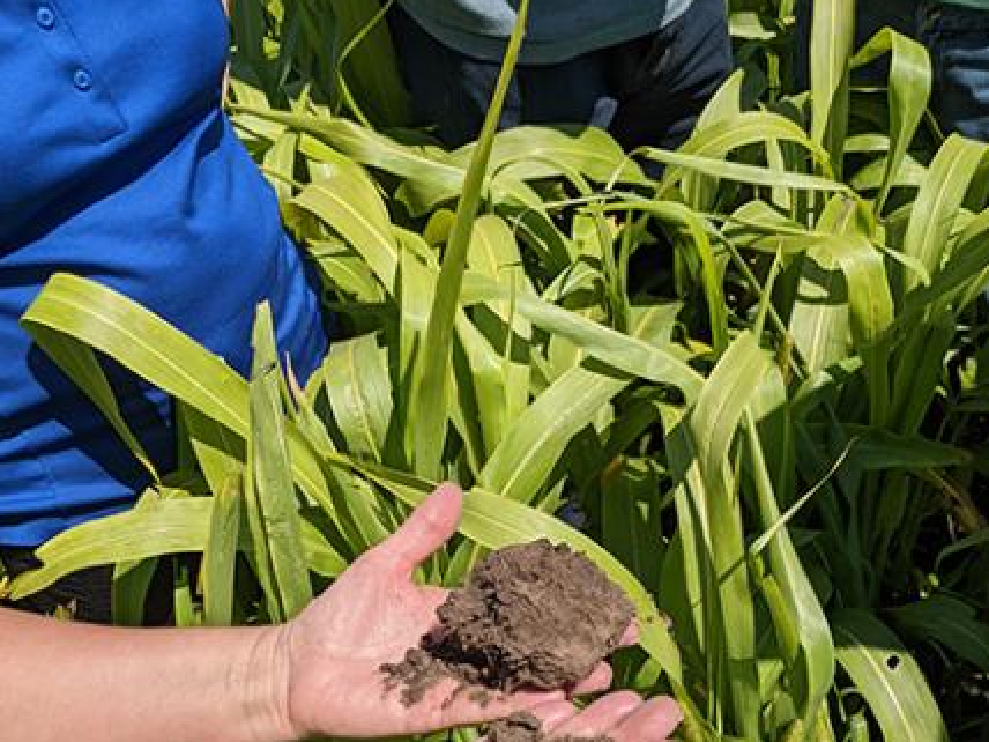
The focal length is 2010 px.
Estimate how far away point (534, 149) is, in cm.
192.1
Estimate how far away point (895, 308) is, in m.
1.742
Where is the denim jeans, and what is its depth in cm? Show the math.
Pixel: (576, 84)
Endpoints: (410, 91), (731, 68)
Span in the image = √((731 − 410)² + (91 − 68)²) = 322 px
Real span ≈ 33.0 cm
Distance from the camera = focal length × real span ÷ span in the image = 2010 × 33.0 ÷ 322 = 206.0 cm
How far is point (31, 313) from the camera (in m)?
1.516
